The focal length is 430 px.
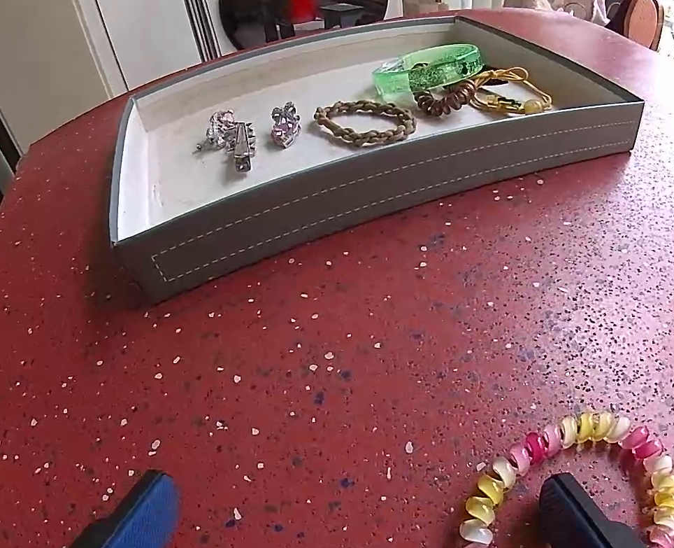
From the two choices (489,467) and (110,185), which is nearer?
(489,467)

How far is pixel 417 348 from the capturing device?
144 mm

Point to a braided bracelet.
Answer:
(363, 123)

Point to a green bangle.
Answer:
[426, 71]

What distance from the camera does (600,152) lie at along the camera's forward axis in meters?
0.213

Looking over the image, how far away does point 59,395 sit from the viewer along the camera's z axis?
15.4cm

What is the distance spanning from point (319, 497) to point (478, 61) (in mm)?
264

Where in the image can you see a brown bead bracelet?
(446, 98)

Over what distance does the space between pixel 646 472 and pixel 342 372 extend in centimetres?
10.8

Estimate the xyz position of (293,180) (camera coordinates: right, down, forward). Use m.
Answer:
(-0.017, -0.036, 0.162)

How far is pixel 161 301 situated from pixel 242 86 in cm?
22.0

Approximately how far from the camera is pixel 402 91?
257mm

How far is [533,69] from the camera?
0.281 metres

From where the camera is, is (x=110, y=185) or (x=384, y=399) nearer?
(x=384, y=399)

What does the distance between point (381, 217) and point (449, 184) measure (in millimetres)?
35

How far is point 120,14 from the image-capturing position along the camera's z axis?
0.935 meters

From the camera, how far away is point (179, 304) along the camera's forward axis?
175mm

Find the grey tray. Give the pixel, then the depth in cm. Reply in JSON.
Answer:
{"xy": [353, 200], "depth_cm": 18.0}

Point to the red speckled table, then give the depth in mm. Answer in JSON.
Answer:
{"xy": [353, 362], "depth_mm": 144}

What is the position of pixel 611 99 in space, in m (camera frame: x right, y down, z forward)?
(0.171, -0.122, 0.222)

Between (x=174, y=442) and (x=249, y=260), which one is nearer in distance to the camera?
(x=174, y=442)

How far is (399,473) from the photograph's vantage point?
0.375 ft
